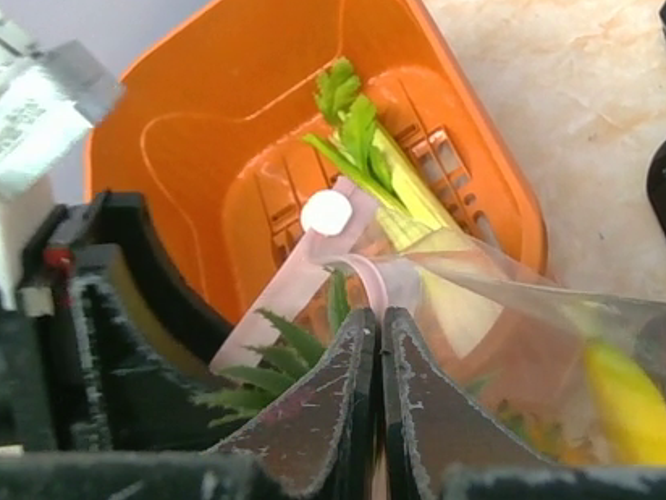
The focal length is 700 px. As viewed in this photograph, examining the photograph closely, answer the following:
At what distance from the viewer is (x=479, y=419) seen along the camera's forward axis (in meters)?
0.087

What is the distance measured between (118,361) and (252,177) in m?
0.446

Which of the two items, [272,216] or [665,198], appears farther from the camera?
[272,216]

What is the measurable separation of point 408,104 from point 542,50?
0.122m

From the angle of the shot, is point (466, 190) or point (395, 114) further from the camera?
point (395, 114)

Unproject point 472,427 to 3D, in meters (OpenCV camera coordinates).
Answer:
(0.017, 0.022, 0.084)

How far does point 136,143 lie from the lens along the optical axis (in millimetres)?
593

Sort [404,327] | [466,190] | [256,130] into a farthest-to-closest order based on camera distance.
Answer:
1. [256,130]
2. [466,190]
3. [404,327]

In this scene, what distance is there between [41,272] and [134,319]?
1.22 inches

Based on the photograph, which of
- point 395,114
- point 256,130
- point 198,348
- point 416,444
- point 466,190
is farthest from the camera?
point 256,130

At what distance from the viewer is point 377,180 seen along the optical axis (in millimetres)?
540

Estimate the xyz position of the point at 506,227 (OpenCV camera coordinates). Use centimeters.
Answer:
(12.3, -1.6, 48.6)

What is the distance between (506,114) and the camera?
0.561 m

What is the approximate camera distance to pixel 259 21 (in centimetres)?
57.1

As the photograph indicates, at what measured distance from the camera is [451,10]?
2.138ft

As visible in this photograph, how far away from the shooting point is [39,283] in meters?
0.214

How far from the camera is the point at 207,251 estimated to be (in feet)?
1.994

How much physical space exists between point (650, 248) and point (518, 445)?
0.416 metres

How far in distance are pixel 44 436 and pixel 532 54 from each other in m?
0.489

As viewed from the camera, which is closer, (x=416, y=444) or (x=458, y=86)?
(x=416, y=444)

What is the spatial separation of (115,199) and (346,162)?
314mm

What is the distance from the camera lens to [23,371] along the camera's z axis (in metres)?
0.218

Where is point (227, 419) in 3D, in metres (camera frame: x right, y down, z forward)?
(-0.034, 0.055, 0.233)
